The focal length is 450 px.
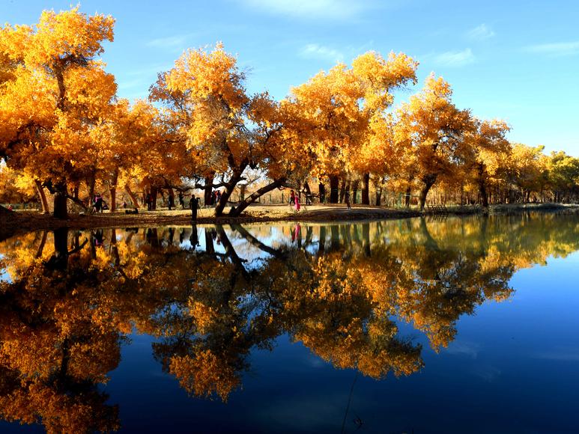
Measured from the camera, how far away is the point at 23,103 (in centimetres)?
2652

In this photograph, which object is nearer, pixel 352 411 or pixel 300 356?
pixel 352 411

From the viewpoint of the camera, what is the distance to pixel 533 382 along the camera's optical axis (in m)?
4.79

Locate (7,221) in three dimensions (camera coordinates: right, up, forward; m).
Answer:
(-16.90, -0.25, 27.86)

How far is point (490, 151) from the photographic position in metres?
51.9

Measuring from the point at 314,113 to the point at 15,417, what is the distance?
29743 millimetres

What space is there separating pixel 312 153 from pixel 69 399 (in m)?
27.2

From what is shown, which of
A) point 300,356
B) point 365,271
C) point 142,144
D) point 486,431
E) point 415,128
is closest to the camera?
point 486,431

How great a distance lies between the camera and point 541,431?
3.83 meters

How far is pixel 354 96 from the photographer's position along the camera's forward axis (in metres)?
39.1

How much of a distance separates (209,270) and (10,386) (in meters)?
7.11

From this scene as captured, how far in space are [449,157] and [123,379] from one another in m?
46.5

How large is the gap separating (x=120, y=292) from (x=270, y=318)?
3.68 metres

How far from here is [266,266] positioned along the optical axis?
42.0 ft

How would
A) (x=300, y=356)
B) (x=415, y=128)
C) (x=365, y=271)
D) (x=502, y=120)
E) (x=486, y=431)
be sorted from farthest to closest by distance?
(x=502, y=120), (x=415, y=128), (x=365, y=271), (x=300, y=356), (x=486, y=431)

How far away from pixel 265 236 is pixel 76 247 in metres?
8.42

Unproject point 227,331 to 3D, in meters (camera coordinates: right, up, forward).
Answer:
(-0.92, -1.71, 6.80)

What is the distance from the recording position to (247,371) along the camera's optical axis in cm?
538

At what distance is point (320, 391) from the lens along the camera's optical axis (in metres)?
4.76

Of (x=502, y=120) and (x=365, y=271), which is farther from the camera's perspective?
(x=502, y=120)

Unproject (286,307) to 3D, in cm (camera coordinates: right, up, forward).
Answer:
(-5, -162, 813)

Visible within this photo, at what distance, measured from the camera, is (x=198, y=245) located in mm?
18393

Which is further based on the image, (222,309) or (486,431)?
(222,309)
